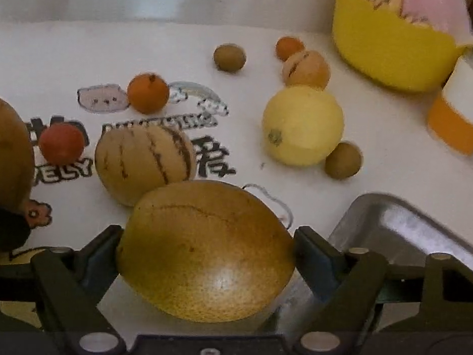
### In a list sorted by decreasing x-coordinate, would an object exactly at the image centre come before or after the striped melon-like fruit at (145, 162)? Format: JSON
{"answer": "before"}

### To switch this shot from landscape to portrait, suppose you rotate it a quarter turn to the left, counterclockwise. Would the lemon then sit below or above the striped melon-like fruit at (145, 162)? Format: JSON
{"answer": "above"}

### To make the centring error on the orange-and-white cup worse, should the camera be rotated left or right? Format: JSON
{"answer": "left"}

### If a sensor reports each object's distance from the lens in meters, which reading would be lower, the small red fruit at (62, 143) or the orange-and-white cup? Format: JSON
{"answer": "the small red fruit"}

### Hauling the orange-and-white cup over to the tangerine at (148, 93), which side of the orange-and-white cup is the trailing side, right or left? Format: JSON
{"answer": "right"}

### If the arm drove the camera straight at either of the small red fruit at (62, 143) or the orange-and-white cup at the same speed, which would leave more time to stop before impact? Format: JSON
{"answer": "the orange-and-white cup"}

